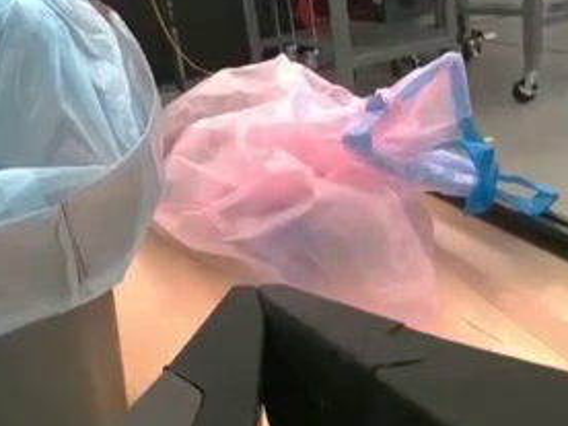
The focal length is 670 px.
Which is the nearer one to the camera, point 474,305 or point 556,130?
point 474,305

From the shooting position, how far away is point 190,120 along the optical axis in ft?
1.801

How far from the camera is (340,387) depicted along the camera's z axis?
73 millimetres

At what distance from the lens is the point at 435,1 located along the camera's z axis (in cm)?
362.9

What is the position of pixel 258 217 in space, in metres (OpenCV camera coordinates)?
(-0.019, 0.003, 0.445)

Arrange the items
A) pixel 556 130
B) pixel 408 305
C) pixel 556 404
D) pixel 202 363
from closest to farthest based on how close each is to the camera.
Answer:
pixel 556 404
pixel 202 363
pixel 408 305
pixel 556 130

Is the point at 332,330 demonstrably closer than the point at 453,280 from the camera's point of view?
Yes

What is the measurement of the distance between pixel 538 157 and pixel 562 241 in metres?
2.490

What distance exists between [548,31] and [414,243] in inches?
177.73

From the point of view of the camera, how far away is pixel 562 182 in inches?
101.88

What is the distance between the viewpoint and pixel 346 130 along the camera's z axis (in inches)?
17.42

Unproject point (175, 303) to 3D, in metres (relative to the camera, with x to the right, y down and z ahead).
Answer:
(-0.081, 0.067, 0.487)

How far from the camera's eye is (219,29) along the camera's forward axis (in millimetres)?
4952

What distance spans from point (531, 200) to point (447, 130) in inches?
4.37

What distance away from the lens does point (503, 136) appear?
10.248 ft

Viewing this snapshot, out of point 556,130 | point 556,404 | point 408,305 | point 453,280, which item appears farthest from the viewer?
point 556,130

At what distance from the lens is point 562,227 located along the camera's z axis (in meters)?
0.496

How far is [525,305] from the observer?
1.428 feet

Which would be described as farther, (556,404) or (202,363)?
(202,363)

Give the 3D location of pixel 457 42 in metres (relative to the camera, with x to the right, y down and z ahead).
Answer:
(0.949, -0.954, 3.847)

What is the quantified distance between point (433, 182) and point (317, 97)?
4.03 inches

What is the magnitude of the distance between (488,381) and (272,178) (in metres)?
0.385

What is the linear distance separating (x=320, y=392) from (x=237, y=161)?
0.404 metres
